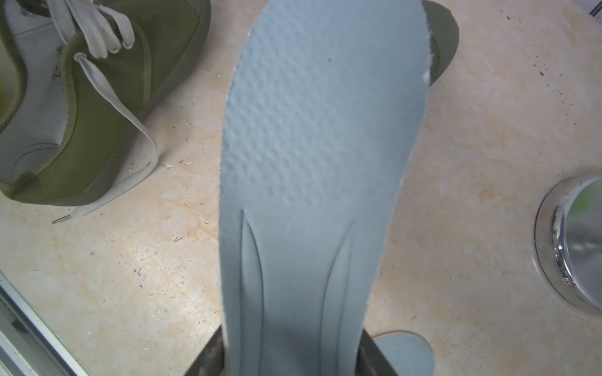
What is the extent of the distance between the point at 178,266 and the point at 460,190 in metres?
0.324

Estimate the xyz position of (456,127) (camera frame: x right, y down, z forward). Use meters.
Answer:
(0.183, -0.067, 0.281)

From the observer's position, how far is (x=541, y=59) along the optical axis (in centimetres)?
30.1

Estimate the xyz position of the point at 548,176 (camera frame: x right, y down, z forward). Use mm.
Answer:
(287, -13, 280)

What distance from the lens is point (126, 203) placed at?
0.242 metres

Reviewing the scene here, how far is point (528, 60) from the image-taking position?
11.81 inches

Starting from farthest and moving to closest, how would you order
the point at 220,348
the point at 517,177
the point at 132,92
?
the point at 517,177 > the point at 132,92 > the point at 220,348

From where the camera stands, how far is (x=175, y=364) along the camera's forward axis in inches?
8.87

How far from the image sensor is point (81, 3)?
15.9cm

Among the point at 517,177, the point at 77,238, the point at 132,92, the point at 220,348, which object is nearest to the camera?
the point at 220,348

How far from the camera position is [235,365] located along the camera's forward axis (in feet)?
0.231

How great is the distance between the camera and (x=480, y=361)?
0.247m

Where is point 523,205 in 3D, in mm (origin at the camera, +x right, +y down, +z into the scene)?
(253, 19, 273)

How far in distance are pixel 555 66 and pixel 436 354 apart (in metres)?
0.353

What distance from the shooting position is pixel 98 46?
0.560 feet

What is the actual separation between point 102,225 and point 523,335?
0.467 m

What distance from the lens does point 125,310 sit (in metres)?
0.228

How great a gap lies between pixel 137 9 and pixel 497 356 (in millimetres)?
479

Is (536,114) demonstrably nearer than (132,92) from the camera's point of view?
No

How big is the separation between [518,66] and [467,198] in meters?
0.174

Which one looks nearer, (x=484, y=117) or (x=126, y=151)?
(x=126, y=151)

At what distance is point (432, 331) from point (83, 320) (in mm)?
366

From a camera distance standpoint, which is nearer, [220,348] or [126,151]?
[220,348]
